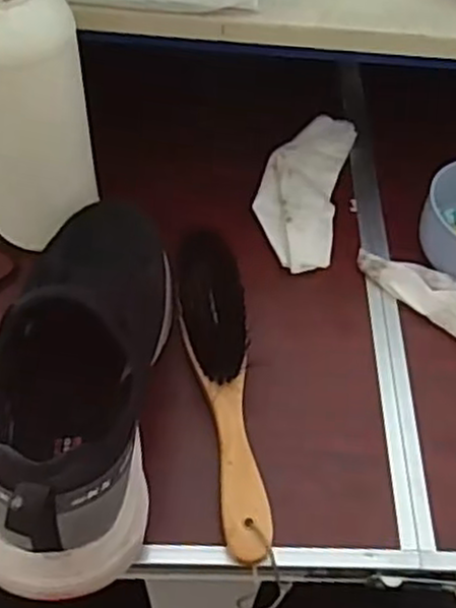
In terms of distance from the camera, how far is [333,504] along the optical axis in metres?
0.46

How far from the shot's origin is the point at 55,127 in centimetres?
49.5

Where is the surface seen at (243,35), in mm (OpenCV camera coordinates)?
(11, -192, 517)

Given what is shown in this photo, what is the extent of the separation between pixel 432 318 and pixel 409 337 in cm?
2.4

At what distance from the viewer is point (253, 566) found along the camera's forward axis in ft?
1.43

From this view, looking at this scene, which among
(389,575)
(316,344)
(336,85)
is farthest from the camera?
(336,85)

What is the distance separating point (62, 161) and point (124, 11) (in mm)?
111

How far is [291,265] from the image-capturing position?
568 millimetres

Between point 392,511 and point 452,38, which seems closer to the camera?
point 392,511

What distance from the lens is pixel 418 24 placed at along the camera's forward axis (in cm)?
52.2

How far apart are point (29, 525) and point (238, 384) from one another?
18.6cm

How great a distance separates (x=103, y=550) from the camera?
1.269ft

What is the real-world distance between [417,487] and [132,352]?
0.676 feet

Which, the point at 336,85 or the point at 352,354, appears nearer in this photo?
the point at 352,354

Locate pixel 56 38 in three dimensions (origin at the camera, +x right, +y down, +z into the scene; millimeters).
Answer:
(-109, -169, 462)

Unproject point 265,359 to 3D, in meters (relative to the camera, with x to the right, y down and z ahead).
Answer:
(0.027, 0.039, 0.523)

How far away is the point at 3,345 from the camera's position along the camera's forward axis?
405 mm

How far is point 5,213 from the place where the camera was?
0.56 meters

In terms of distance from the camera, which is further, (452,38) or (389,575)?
(452,38)

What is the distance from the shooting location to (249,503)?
444mm

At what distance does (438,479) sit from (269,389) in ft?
0.41

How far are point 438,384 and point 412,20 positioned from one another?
0.27 meters

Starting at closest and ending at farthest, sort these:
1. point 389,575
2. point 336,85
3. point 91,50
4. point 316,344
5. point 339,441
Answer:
point 389,575
point 339,441
point 316,344
point 91,50
point 336,85
